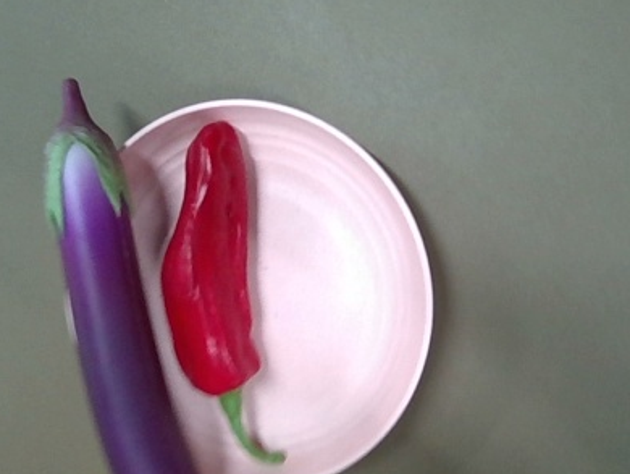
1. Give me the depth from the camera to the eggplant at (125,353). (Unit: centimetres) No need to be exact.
30 cm.
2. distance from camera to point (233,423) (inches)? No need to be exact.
13 in.
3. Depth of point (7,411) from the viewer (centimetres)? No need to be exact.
39 cm.
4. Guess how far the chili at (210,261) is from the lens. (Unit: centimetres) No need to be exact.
30 cm.
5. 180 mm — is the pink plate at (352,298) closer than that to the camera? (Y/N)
N.
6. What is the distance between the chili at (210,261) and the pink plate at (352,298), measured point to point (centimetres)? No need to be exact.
7 cm.
